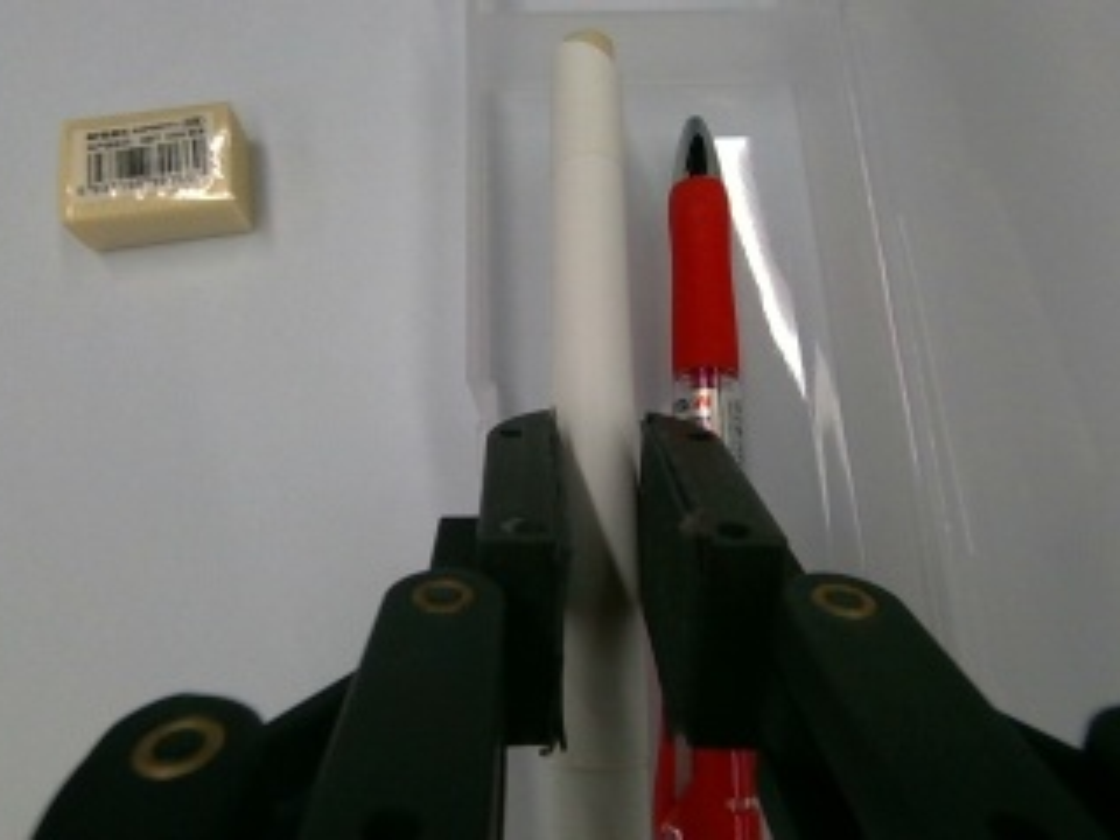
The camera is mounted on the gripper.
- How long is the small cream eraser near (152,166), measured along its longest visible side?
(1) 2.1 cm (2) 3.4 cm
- 2
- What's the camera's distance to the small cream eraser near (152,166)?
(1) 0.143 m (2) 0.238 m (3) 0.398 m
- 1
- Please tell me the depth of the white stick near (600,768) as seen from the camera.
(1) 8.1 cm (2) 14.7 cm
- 1
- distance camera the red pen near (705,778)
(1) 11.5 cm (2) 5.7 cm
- 1
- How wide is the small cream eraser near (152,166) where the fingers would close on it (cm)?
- 2.4 cm
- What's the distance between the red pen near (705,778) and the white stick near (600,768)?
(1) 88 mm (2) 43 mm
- 2
